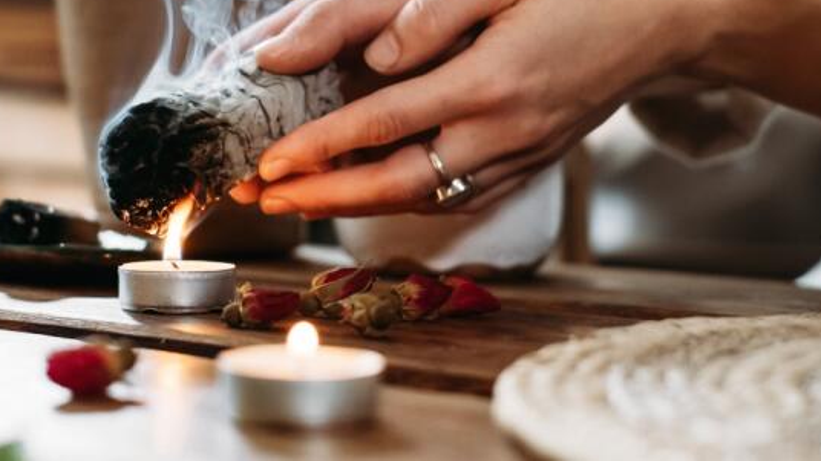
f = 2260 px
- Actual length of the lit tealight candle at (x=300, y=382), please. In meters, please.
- about 0.041 meters
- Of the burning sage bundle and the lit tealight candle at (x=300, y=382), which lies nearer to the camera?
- the lit tealight candle
